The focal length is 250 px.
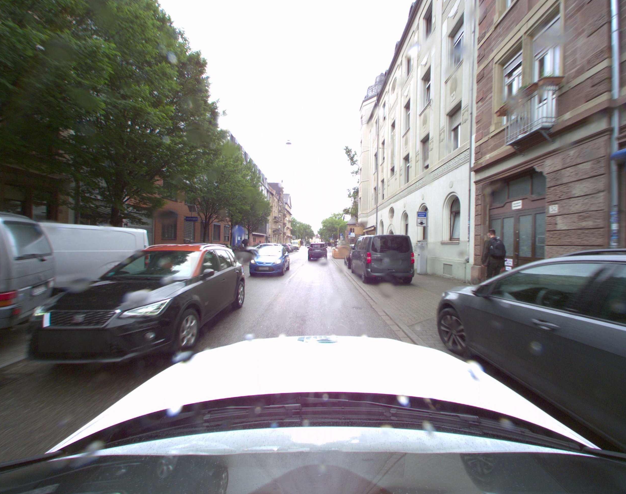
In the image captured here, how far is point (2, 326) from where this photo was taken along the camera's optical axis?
331 centimetres

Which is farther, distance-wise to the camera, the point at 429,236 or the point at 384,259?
the point at 429,236

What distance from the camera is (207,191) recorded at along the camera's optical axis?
2096 cm

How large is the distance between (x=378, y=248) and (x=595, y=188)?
5.41 metres

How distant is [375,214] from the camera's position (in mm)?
24977

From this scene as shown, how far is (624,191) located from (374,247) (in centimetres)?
583

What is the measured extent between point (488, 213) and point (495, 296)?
728 centimetres

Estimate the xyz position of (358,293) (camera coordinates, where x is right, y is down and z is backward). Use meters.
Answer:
(1.35, 1.40, -7.45)

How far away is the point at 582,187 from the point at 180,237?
27.9 meters

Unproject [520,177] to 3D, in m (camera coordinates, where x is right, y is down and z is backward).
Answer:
(6.05, -2.00, -7.14)

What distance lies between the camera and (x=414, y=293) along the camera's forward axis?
845cm

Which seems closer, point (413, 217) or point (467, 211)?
point (467, 211)

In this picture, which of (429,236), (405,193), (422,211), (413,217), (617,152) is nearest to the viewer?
(617,152)

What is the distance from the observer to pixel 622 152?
4.48 m

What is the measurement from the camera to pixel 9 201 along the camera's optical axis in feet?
37.8

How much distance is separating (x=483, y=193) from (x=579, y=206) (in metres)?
3.27

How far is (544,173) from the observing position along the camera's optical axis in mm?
6093

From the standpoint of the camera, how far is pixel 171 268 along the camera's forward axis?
5186mm

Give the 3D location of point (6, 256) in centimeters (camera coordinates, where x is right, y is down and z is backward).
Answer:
(-415, 13, -333)

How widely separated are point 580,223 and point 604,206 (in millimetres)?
493

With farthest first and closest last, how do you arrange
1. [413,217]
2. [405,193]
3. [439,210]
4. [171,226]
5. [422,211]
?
[171,226], [405,193], [413,217], [422,211], [439,210]

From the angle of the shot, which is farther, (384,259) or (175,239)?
(175,239)

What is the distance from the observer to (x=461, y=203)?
32.5 feet
